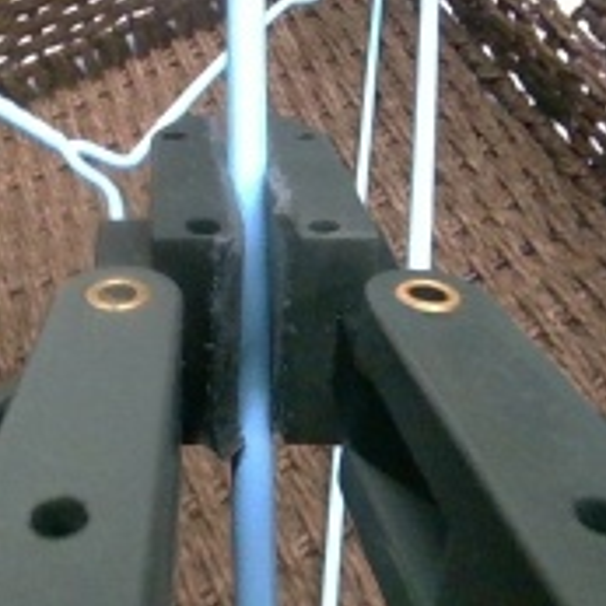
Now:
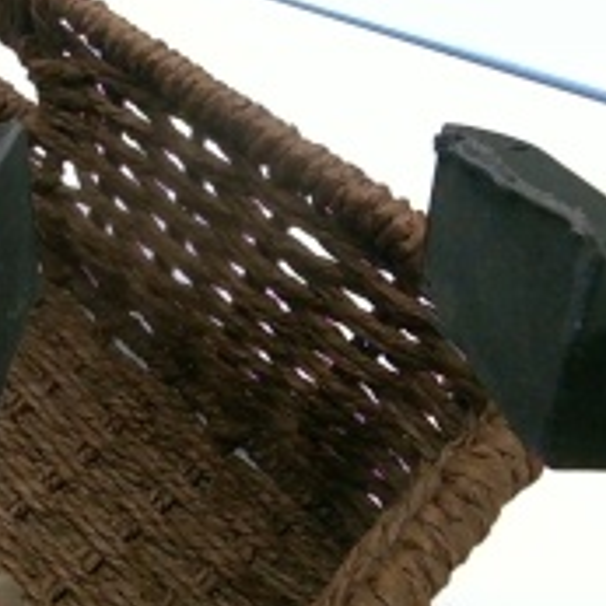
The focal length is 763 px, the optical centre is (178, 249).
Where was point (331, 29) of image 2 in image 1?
out of view
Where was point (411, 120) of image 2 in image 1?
out of view
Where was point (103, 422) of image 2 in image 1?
out of view
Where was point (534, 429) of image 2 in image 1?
on the gripper
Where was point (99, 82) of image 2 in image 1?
out of view
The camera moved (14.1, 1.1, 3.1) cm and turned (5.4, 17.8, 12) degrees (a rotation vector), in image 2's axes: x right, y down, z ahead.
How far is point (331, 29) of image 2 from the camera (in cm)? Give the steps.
Same point in image 1: out of view, so can't triangulate
Estimated depth: about 36.0 cm
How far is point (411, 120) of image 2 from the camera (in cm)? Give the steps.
Same point in image 1: out of view, so can't triangulate
Estimated depth: about 32.4 cm
